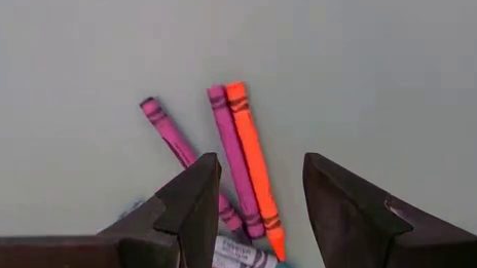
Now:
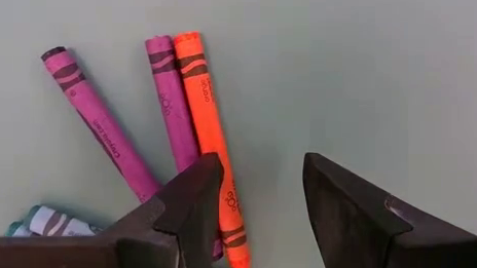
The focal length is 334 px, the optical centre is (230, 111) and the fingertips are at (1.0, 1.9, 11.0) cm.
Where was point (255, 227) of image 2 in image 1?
[288, 215]
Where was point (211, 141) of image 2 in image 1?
[252, 154]
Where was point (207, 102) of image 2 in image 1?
[250, 128]
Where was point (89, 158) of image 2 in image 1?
[169, 170]
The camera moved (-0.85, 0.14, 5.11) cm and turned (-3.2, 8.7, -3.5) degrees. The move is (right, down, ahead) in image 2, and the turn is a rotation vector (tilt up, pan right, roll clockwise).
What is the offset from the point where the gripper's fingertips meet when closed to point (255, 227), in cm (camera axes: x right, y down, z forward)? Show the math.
In image 1: (288, 215)
Lens distortion: small
Corrected for the turn = (288, 215) rotated by (3.2, -8.7, 3.5) degrees = (231, 195)
Disparity in y = 195 - 227 = -32 px
Pixels from centre = 195 - 111 = 84 px
Depth = (focal length * move down - pixels from centre * move ahead) / disparity = (334 * 0.14 - 84 * 5.11) / (-32) = (46.76 - 429.24) / (-32) = -382.48 / (-32) = 12.0 cm
Right of the camera = (x - centre x) * depth / focal length = (255 - 230) * 12.0 / 334 = 0.9 cm
Down from the camera = (y - centre y) * depth / focal length = (227 - 111) * 12.0 / 334 = 4.2 cm
Offset = (right, down, depth) - fingertips = (0.9, 4.2, 12.0) - (1.0, 1.9, 11.0) = (-0.1, 2.3, 1.0) cm
If I closed now, would that point be between the fingertips? no
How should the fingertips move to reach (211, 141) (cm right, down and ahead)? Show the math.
In image 1: (252, 154)
Lens distortion: small
Corrected for the turn = (252, 154) rotated by (3.2, -8.7, 3.5) degrees = (199, 135)
Disparity in x = 199 - 211 = -12 px
Pixels from centre = 199 - 230 = -31 px
Depth = (focal length * move right - pixels from centre * move ahead) / disparity = (334 * (-0.85) - (-31) * 5.11) / (-12) = (-283.9 - (-158.41)) / (-12) = -125.49 / (-12) = 10.5 cm
Right of the camera = (x - centre x) * depth / focal length = (211 - 230) * 10.5 / 334 = -0.6 cm
Down from the camera = (y - centre y) * depth / focal length = (141 - 111) * 10.5 / 334 = 0.9 cm
Offset = (right, down, depth) - fingertips = (-0.6, 0.9, 10.5) - (1.0, 1.9, 11.0) = (-1.6, -1.0, -0.5) cm
If I closed now, would that point be between the fingertips? maybe
